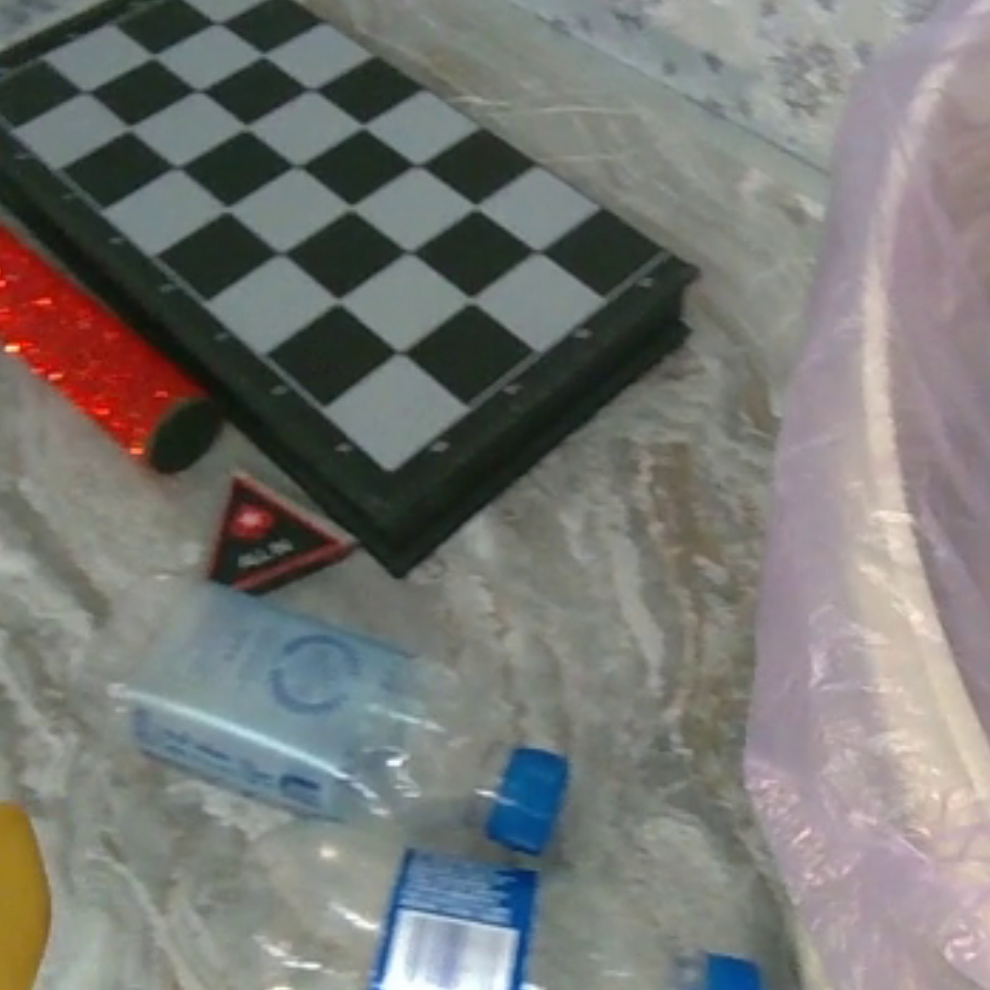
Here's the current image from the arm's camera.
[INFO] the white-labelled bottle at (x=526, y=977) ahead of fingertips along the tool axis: 14.3 centimeters.
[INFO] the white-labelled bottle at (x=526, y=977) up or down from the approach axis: Down.
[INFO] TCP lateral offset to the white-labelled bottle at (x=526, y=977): 1.5 centimeters to the left.
